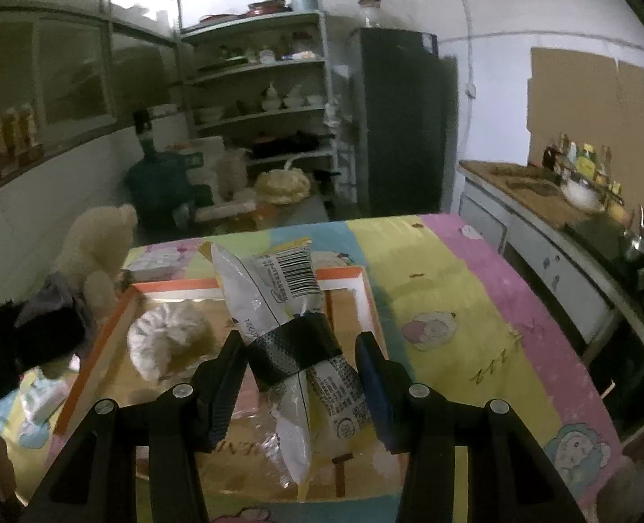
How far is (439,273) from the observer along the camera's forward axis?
333 mm

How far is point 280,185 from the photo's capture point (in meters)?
1.237

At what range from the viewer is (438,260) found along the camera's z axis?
35.5cm

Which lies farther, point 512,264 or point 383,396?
point 512,264

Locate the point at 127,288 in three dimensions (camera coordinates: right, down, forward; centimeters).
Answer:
(-24.9, 3.4, 29.3)

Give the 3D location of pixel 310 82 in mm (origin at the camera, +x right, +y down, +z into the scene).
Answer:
(-64, -1362, 1799)

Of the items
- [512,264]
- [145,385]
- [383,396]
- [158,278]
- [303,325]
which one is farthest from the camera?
[512,264]

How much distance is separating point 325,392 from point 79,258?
5.17 inches

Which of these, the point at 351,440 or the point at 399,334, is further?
the point at 399,334

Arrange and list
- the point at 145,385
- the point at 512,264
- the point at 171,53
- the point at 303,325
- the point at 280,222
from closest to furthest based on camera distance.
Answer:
the point at 303,325
the point at 145,385
the point at 512,264
the point at 280,222
the point at 171,53

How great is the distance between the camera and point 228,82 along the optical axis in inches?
66.45

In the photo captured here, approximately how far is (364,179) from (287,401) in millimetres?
1978

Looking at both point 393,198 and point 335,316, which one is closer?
point 335,316

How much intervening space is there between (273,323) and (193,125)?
2.016 m

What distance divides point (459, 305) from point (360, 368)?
0.742ft

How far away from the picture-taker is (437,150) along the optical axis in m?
1.830

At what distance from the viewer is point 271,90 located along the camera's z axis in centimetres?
162.7

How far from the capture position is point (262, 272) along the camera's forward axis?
113mm

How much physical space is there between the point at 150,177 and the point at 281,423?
3.554 ft

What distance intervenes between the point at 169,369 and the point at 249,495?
0.149 metres

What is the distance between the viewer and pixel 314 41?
1.617 m

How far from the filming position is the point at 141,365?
216mm

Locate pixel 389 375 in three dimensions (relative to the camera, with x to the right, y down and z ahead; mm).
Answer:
(23, 38, 86)
